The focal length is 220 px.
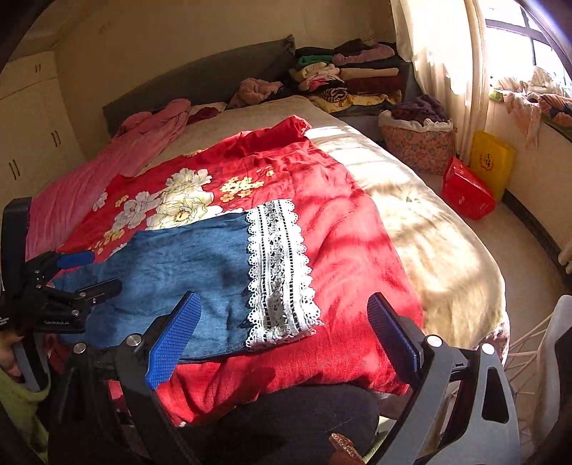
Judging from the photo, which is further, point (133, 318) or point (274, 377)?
point (133, 318)

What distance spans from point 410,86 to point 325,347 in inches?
75.74

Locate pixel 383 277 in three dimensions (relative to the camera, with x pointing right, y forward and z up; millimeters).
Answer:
(113, 229, -49)

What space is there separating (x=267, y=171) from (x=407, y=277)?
35.2 cm

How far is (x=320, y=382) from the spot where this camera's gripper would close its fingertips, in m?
0.09

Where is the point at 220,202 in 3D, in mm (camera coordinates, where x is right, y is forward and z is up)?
(-123, 411, 63)

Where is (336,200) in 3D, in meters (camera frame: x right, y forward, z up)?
(0.084, 0.337, 0.055)

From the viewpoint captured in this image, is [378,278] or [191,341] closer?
[191,341]

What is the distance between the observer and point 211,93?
1664 millimetres

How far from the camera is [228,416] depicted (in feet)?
0.49

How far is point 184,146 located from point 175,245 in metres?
0.86

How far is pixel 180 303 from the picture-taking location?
0.333 feet

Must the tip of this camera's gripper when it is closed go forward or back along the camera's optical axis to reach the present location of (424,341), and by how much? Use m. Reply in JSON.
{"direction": "back", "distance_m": 0.064}

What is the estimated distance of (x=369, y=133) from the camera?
4.645ft

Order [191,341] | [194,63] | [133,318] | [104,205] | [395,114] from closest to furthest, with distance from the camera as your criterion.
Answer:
1. [191,341]
2. [133,318]
3. [104,205]
4. [395,114]
5. [194,63]

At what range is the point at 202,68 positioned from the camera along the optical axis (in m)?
1.55

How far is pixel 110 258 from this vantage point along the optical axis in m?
0.32

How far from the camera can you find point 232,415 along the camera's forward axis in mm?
148

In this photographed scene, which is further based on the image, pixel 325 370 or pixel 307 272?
pixel 307 272

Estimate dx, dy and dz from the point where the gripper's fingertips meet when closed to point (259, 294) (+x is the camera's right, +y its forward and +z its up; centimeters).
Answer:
(-2.6, 8.9, -2.4)

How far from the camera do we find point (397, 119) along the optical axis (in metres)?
1.17

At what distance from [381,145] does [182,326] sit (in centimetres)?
166.2

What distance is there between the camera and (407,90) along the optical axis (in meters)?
1.25

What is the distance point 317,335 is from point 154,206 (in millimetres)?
464

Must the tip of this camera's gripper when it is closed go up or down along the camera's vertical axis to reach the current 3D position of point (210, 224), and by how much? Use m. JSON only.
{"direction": "up", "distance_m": 0.052}

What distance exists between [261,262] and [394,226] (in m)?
0.19

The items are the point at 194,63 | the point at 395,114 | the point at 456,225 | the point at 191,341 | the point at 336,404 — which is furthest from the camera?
the point at 194,63
